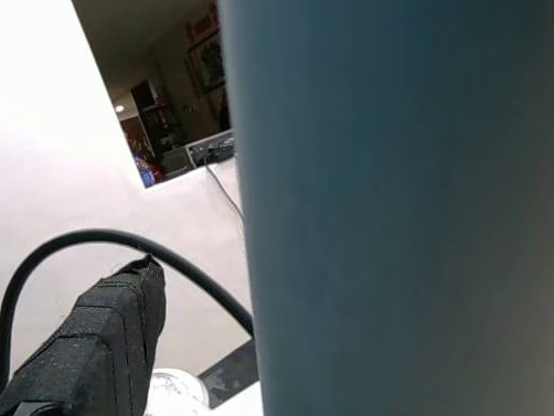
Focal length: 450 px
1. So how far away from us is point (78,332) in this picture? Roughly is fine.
3 in
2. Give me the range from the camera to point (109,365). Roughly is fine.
3 in
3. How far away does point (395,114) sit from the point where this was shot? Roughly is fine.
2 in
